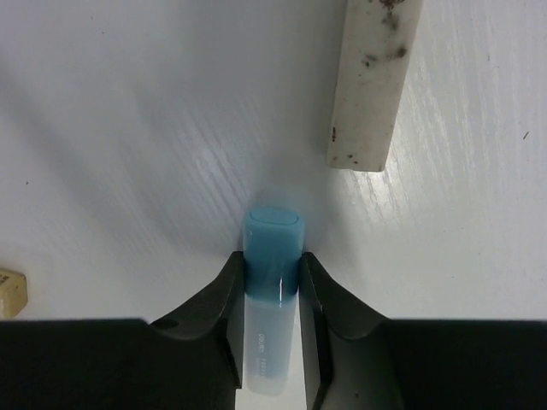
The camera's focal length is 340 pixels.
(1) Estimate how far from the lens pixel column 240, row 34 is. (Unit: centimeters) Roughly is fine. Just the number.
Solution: 11
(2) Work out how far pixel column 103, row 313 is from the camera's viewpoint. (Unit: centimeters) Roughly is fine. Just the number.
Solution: 18
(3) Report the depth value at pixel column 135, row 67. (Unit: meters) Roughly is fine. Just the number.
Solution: 0.11
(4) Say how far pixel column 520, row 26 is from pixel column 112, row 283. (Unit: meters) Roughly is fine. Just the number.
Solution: 0.19
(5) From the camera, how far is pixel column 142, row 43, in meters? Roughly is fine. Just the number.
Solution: 0.11
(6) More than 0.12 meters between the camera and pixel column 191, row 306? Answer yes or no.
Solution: No
